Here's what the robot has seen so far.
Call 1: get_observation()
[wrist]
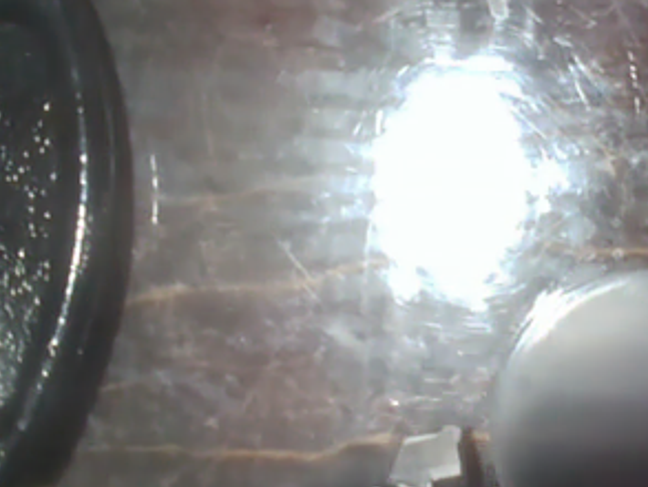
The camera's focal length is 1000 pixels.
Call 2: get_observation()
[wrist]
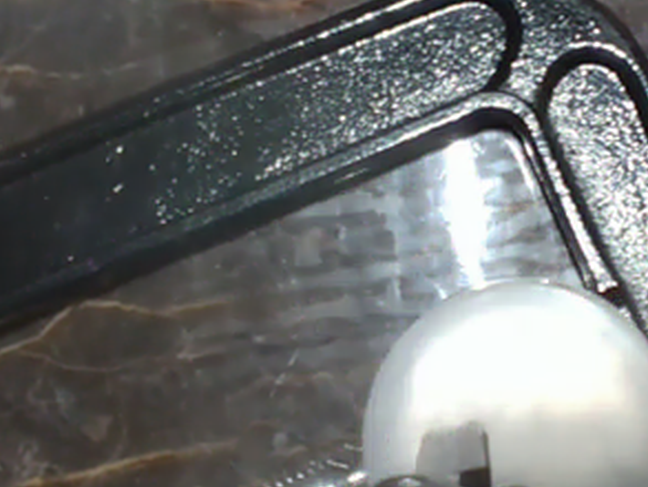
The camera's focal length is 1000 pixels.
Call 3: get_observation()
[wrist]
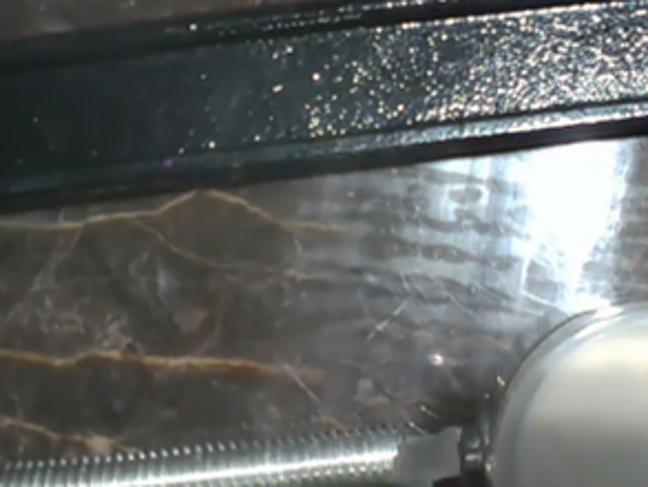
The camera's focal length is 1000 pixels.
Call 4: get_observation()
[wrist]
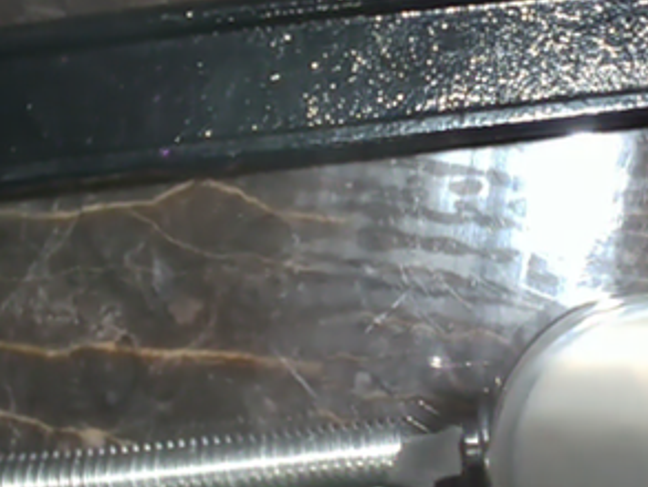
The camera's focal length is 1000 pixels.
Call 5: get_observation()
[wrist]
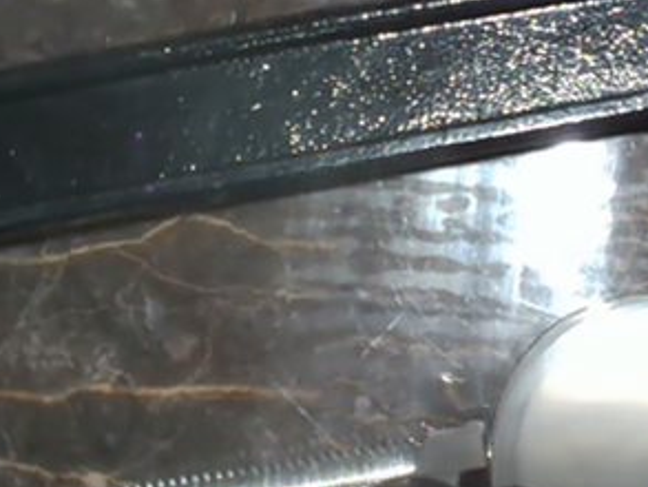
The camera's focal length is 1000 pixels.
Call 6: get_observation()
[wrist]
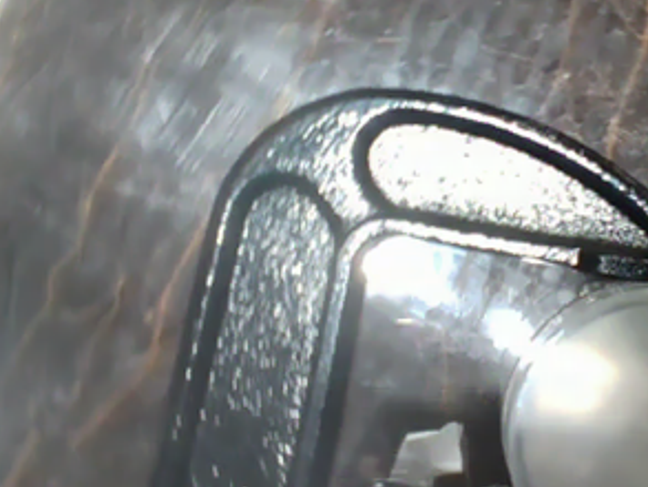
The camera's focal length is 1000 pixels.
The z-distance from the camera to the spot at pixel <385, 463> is 29 centimetres.
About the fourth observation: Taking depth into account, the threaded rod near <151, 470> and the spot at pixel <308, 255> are 7 centimetres apart.
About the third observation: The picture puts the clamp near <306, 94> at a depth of 28 centimetres.
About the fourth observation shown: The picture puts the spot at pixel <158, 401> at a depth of 29 centimetres.
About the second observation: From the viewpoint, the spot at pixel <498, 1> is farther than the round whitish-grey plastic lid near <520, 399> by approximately 8 centimetres.
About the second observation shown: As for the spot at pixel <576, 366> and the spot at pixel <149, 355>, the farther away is the spot at pixel <149, 355>.
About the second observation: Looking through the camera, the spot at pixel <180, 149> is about 30 centimetres away.
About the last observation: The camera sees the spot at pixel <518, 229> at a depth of 27 centimetres.
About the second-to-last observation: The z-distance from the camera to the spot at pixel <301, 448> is 28 centimetres.
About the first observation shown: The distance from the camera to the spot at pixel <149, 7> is 24 centimetres.
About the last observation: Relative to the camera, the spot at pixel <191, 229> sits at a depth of 30 centimetres.
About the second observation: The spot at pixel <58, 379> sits 31 centimetres from the camera.
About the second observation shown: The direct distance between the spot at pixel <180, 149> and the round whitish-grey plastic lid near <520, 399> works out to 14 centimetres.
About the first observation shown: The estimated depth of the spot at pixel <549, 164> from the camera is 22 centimetres.
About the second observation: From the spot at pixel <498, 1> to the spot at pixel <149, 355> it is 14 centimetres.
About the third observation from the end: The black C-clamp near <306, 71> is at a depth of 27 centimetres.
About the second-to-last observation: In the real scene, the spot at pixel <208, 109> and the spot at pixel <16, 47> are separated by 6 centimetres, point to point.
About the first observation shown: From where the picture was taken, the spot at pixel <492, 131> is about 22 centimetres away.
